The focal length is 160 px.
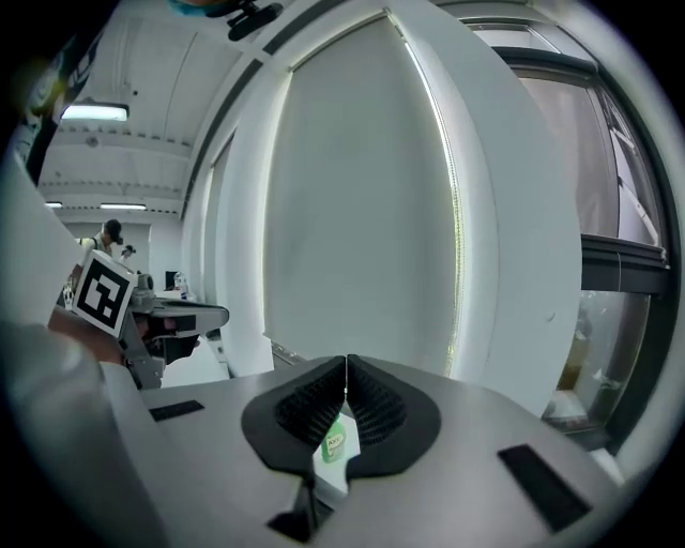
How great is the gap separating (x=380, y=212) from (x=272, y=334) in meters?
0.70

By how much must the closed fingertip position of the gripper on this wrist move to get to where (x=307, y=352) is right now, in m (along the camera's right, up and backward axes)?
(-0.128, -0.243, -0.468)

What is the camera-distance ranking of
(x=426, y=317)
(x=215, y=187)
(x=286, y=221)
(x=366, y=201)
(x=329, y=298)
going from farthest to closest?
1. (x=215, y=187)
2. (x=286, y=221)
3. (x=329, y=298)
4. (x=366, y=201)
5. (x=426, y=317)

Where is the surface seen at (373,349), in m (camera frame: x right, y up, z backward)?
(0.082, -0.204, -0.418)

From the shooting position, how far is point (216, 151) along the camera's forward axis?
146.0 centimetres

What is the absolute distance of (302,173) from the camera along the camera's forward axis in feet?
1.83

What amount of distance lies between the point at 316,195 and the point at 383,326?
468mm

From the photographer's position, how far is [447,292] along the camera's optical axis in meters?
0.31

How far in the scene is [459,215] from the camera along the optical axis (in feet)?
0.94

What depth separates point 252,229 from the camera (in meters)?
0.70

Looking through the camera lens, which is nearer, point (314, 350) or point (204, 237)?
point (314, 350)

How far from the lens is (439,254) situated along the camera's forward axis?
0.32 metres

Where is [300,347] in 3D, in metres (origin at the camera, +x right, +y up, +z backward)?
(-0.170, -0.286, -0.598)

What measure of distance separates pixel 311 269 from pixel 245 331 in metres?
0.50

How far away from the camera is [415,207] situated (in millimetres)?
340

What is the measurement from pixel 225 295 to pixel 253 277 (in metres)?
0.15

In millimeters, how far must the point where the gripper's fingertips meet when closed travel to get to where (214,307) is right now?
167

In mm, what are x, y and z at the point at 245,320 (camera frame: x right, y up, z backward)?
(-471, -219, -696)

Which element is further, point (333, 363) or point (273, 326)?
point (273, 326)

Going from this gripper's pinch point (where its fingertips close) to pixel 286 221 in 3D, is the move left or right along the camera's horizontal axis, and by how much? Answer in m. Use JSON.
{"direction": "left", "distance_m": 0.223}

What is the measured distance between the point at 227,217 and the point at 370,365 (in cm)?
81.4

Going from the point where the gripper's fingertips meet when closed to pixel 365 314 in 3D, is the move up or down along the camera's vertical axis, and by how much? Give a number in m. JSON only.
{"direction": "down", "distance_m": 0.053}

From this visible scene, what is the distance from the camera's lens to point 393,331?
0.38 meters

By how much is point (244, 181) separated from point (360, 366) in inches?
35.26

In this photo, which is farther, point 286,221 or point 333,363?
point 286,221

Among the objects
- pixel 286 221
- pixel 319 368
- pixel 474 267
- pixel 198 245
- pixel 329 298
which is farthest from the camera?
pixel 198 245

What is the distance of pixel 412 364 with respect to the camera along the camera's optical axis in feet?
1.17
